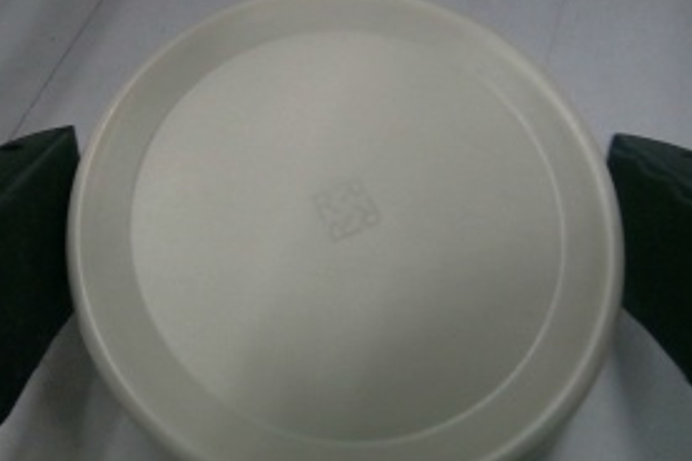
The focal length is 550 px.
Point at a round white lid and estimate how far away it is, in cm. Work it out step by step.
Position in the image: (344, 236)
Edge pixels: (71, 245), (620, 245)
Size in the image = 620 - 71 = 549 px
Real size ≈ 7.5 cm
Distance = focal length * real size / size in the image = 550 * 7.5 / 549 = 7.5 cm
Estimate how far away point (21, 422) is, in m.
0.089
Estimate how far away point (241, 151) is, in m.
0.082
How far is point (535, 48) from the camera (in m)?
0.118
